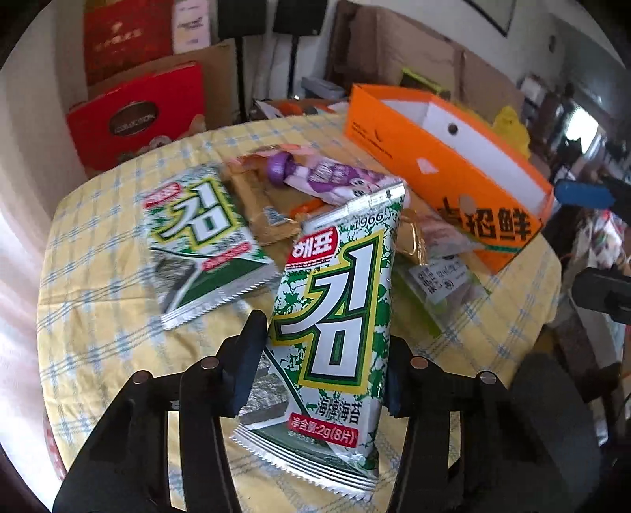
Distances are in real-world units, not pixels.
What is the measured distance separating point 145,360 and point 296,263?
0.12 metres

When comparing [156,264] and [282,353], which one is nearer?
[282,353]

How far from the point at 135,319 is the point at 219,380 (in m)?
0.11

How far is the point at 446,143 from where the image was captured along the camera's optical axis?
0.32m

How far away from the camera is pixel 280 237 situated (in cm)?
16.9

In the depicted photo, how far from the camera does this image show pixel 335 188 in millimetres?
183

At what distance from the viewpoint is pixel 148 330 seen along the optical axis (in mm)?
127

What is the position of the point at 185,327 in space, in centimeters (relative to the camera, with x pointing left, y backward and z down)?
(7.9, -13.3, 4.4)

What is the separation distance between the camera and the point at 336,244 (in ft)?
0.40

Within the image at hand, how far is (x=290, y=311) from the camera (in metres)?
0.12

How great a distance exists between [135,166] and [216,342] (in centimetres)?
23.7

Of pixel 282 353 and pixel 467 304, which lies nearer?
pixel 282 353

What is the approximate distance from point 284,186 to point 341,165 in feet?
0.19

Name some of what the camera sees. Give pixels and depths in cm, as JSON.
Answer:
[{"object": "green-and-white seaweed snack packet", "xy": [335, 316], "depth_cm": 9.8}]

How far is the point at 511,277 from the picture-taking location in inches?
7.48

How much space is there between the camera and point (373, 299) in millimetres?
90

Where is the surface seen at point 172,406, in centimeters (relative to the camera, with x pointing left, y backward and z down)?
(4.8, -6.1, 5.1)
